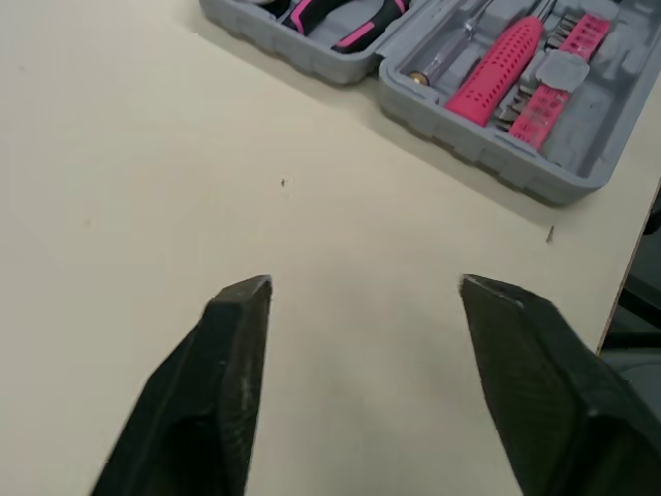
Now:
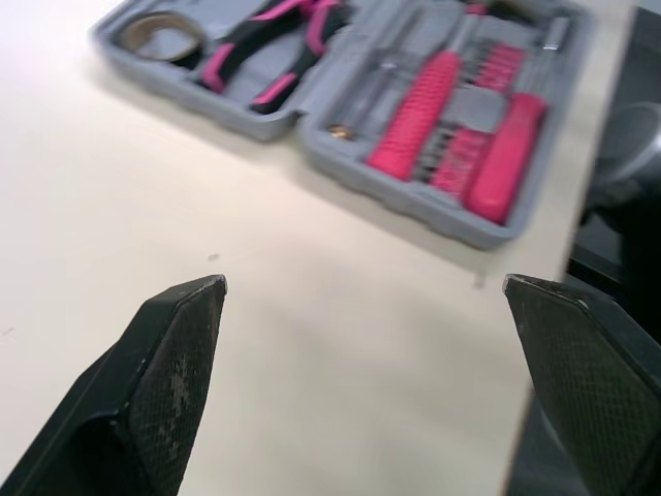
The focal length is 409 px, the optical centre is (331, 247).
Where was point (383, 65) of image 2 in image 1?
[466, 26]
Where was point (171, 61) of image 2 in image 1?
[260, 5]
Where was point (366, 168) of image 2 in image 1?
[443, 110]
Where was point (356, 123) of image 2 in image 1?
[434, 74]
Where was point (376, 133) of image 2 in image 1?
[452, 87]
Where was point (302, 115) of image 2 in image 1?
[383, 58]
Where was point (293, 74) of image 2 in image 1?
[377, 24]
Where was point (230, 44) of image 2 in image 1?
out of view
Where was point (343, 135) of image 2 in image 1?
[421, 81]
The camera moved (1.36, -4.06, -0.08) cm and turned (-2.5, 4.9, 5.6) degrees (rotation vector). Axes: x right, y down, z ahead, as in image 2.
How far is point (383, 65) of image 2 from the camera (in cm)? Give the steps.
Same point in image 1: (466, 26)
Lens distortion: small
With the camera's turn undone = (466, 26) rotated by (2.5, -4.9, -5.6) degrees = (408, -3)
Disparity in y = -3 - 65 = -68 px
Pixels from centre = -3 - 247 = -250 px
Depth = (focal length · move down - pixels from centre · move ahead) / disparity = (409 · (-4.06) - (-250) · (-0.08)) / (-68) = (-1660.54 - 20) / (-68) = -1680.54 / (-68) = 24.7 cm
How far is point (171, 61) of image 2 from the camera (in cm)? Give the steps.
Same point in image 1: (260, 5)
Lens distortion: small
With the camera's turn undone = (260, 5) rotated by (2.5, -4.9, -5.6) degrees = (195, -15)
Disparity in y = -15 - 61 = -76 px
Pixels from centre = -15 - 247 = -262 px
Depth = (focal length · move down - pixels from centre · move ahead) / disparity = (409 · (-4.06) - (-262) · (-0.08)) / (-76) = (-1660.54 - 20.96) / (-76) = -1681.5 / (-76) = 22.1 cm
